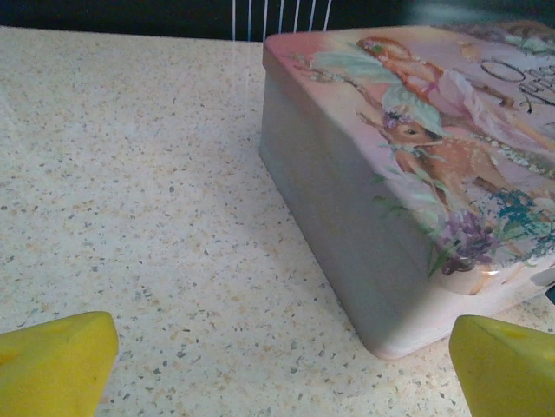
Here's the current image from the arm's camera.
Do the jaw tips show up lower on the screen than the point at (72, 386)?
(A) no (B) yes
(A) no
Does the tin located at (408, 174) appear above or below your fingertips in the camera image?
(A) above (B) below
(A) above
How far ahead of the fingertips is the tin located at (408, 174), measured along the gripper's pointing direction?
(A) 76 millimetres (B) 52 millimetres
(B) 52 millimetres
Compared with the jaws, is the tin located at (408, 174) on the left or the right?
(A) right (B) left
(A) right
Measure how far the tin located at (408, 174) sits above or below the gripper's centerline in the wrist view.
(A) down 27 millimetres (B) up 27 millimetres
(B) up 27 millimetres
